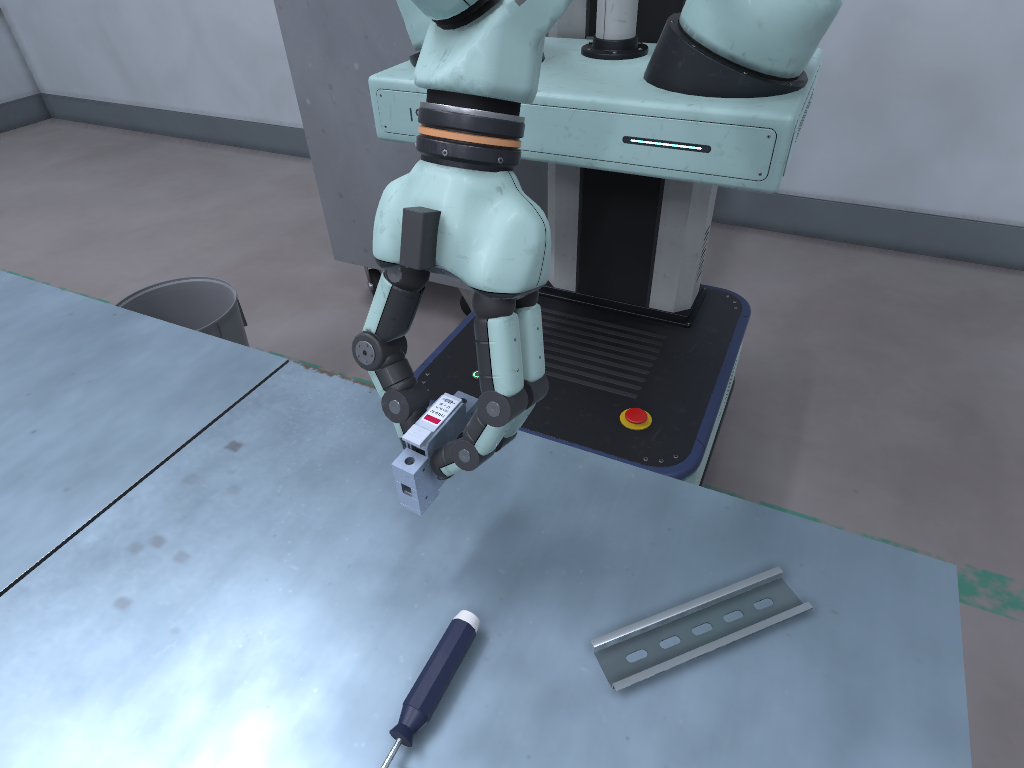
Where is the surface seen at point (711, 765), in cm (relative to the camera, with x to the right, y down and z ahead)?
(11.4, 21.9, 35.6)

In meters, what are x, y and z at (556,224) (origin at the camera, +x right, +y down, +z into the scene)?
(0.080, -0.289, 1.123)

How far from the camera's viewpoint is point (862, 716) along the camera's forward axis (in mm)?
374

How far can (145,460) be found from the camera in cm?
56.1

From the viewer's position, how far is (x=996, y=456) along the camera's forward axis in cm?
120.3

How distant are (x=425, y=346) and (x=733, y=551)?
45.94 inches

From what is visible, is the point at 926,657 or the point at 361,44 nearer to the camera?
the point at 926,657

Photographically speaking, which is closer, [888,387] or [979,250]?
[888,387]

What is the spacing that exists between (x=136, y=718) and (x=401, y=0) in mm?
785

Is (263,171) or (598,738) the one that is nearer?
(598,738)

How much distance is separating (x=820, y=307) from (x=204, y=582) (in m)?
1.60

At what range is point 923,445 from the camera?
123.2cm

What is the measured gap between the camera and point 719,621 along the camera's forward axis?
42.3 centimetres

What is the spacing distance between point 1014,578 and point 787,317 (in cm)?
77.6

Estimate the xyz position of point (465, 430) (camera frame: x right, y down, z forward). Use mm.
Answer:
(-29, 29, 386)

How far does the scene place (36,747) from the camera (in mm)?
375

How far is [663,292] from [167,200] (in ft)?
6.74

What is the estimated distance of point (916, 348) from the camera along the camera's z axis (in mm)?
1478

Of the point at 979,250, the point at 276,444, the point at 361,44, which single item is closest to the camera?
the point at 276,444

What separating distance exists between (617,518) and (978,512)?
967 millimetres

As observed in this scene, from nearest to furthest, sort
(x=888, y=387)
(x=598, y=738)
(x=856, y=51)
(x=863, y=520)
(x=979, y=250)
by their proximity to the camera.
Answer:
1. (x=598, y=738)
2. (x=863, y=520)
3. (x=888, y=387)
4. (x=856, y=51)
5. (x=979, y=250)

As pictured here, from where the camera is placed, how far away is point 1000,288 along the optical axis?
5.487 feet

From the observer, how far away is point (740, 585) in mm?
436
